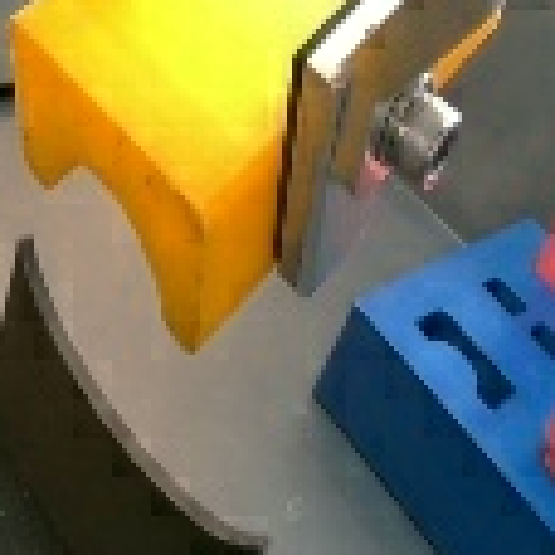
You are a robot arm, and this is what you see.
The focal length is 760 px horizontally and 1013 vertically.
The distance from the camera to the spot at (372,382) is 0.392 metres.
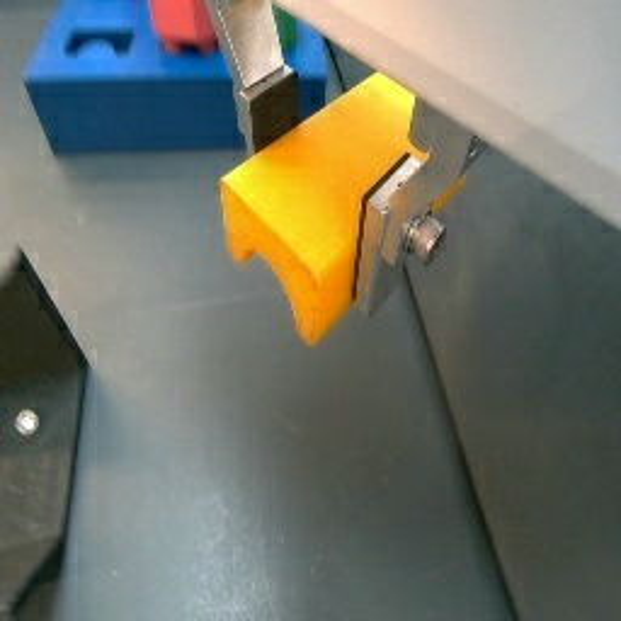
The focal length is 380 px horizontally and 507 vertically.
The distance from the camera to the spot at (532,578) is 0.168 metres.
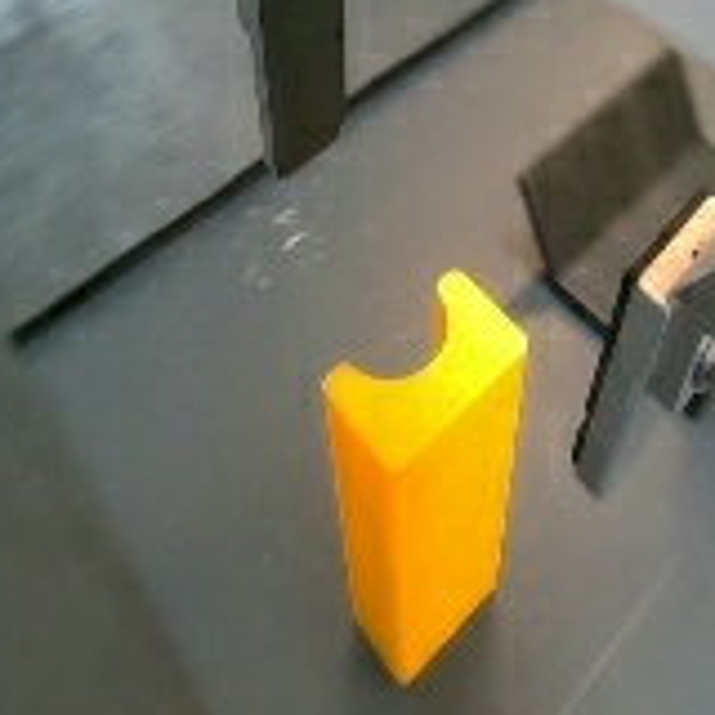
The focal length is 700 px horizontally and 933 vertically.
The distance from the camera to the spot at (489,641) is 0.245 metres.
